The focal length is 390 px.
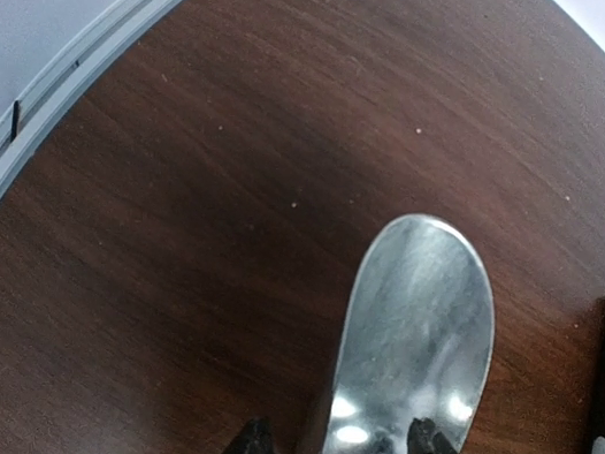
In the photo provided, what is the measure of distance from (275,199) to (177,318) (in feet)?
0.21

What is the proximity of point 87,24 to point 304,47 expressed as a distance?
0.15m

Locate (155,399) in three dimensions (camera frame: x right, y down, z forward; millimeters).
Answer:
(-57, 64, 130)

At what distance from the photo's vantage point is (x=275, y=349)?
148 millimetres

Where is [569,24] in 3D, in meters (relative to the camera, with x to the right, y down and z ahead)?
(0.304, -0.239, 0.331)

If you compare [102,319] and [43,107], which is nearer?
[102,319]

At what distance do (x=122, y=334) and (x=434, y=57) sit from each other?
23.4cm

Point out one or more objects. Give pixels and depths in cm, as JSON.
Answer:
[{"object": "metal scoop", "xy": [413, 340], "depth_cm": 11.9}]

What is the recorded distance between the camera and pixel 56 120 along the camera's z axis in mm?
153

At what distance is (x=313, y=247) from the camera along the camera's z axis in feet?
0.54

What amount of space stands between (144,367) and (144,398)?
0.039ft

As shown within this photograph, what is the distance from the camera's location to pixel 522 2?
301 mm

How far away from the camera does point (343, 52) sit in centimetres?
20.3

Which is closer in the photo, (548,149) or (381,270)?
(381,270)

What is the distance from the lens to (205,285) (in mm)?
148

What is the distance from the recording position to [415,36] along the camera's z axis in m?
0.23

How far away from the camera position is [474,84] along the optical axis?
9.06 inches

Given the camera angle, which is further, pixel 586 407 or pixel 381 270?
pixel 586 407
